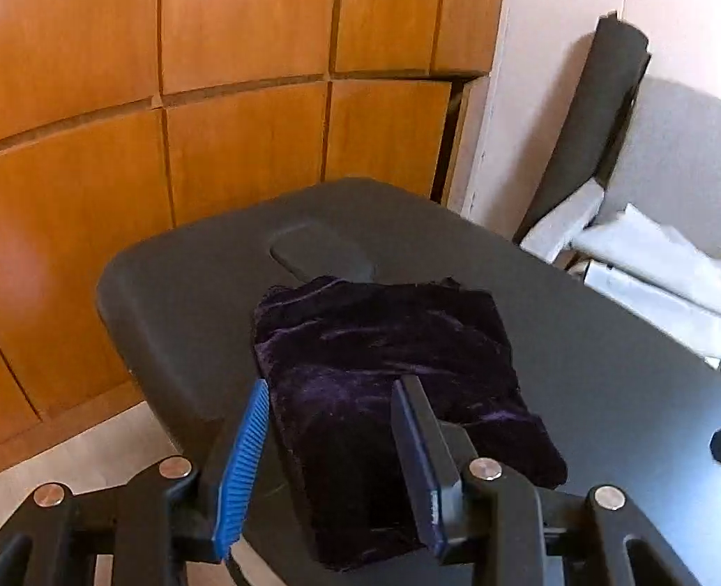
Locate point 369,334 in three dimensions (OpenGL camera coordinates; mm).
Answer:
(11, -46, -478)

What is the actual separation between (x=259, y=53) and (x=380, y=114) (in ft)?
1.29

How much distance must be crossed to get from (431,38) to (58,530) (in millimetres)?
1215

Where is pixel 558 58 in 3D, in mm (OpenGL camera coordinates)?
(631, 713, -1087)

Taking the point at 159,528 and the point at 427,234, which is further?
the point at 427,234

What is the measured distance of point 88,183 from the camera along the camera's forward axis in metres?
0.60

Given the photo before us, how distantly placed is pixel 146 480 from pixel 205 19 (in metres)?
0.75

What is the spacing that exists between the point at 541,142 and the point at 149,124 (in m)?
1.16

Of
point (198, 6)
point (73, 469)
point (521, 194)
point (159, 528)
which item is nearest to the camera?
point (159, 528)

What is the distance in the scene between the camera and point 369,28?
842 millimetres

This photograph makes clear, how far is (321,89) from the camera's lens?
848mm

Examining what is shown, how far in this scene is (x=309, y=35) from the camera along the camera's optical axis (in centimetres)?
75.2

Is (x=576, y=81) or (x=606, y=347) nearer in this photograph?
(x=606, y=347)

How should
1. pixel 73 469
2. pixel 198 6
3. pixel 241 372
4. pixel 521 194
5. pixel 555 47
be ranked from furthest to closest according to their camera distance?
pixel 521 194 > pixel 555 47 > pixel 73 469 > pixel 198 6 > pixel 241 372

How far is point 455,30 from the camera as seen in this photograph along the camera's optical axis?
1046mm

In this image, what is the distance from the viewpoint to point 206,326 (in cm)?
47.4

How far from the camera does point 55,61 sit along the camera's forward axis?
449 mm

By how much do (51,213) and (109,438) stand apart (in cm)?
61.6

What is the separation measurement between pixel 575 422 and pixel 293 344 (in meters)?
0.32

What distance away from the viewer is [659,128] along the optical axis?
830 mm

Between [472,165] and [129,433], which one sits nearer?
[129,433]

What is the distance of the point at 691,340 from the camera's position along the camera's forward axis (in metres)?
0.62

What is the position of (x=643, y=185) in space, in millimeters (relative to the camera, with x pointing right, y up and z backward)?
(720, 255, -885)
